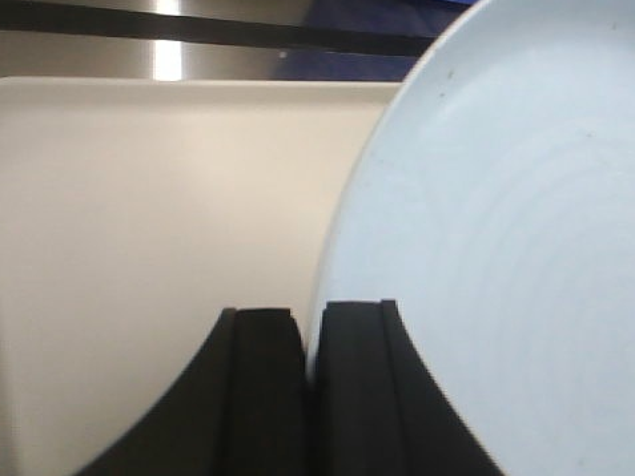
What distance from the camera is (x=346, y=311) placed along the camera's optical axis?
105 mm

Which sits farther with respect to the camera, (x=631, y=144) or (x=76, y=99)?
(x=76, y=99)

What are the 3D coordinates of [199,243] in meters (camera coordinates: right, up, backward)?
(-0.043, -0.002, -0.241)

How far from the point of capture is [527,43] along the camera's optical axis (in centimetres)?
14.7

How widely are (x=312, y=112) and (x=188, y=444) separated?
9.29 inches

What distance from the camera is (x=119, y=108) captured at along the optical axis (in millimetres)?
248

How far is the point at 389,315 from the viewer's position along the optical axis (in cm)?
10.5

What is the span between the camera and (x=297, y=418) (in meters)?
0.08

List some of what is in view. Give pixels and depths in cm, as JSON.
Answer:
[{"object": "tray", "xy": [120, 281], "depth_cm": 22.1}]

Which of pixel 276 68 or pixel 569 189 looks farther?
pixel 276 68

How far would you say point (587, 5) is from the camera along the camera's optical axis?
0.15 m

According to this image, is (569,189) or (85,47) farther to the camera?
(85,47)

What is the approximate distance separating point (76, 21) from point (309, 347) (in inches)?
8.58

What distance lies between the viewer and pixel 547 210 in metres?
0.15

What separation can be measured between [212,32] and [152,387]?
16.8 cm

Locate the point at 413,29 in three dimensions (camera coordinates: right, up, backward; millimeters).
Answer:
(57, 123, -380)

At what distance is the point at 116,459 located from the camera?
73mm

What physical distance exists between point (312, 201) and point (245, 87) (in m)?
0.06
